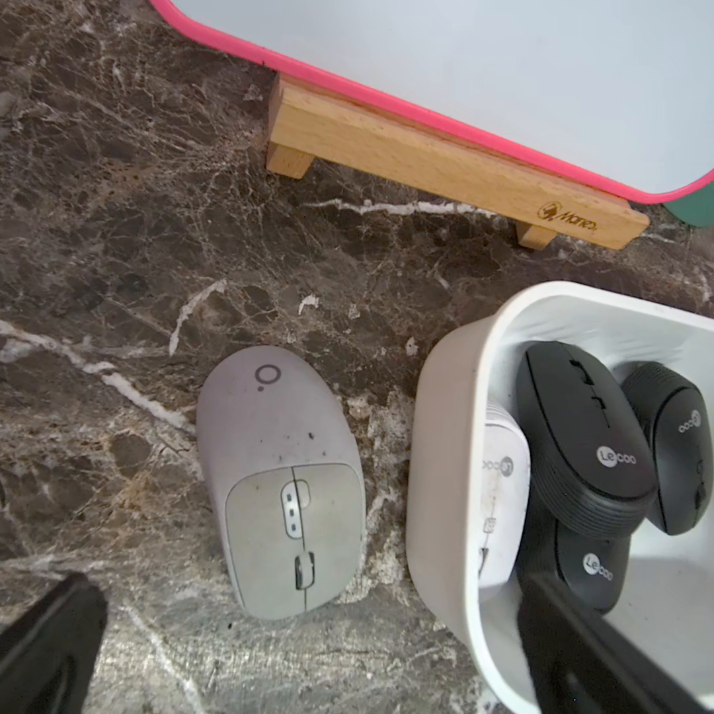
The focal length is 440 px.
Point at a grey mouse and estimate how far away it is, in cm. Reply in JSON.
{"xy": [279, 456], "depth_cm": 17.1}
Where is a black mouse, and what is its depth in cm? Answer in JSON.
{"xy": [666, 401], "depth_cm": 25.5}
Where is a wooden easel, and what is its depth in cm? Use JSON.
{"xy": [318, 125], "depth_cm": 16.7}
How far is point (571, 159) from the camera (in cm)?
21.0
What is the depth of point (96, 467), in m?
0.183
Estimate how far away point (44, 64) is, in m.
0.191
